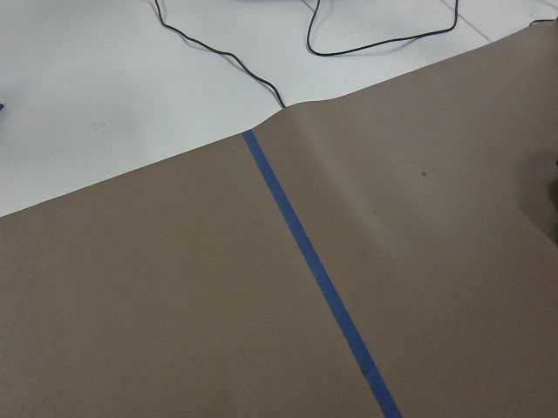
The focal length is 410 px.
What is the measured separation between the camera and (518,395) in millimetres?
252

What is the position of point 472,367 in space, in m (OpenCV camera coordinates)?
(0.125, 0.101, 0.263)

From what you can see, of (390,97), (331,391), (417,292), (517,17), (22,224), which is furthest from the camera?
(517,17)

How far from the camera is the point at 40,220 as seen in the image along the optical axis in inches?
13.84

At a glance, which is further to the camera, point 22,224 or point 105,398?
point 22,224

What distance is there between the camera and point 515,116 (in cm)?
37.4

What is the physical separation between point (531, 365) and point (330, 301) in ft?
0.441

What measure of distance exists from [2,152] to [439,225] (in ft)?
1.817

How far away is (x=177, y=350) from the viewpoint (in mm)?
285

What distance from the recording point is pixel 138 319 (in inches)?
11.78

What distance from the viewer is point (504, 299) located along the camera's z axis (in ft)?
0.934

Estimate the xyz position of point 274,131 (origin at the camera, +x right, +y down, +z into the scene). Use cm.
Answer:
(-0.5, -7.5, 38.5)

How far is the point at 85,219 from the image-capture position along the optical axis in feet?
1.145

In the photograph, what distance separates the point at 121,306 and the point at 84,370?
0.160ft

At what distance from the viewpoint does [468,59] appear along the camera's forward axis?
41.9 centimetres

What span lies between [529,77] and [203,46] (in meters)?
0.455

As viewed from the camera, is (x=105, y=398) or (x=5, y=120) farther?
(x=5, y=120)

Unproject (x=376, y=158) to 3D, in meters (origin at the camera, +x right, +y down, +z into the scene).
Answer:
(0.086, -0.047, 0.361)

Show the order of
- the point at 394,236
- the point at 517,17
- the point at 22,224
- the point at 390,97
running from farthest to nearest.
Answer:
the point at 517,17
the point at 390,97
the point at 22,224
the point at 394,236

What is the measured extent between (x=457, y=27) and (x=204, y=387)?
24.42 inches

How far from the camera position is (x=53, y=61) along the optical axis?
2.110ft

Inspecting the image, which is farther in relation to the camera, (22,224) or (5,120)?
(5,120)

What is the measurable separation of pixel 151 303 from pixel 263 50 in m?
0.454
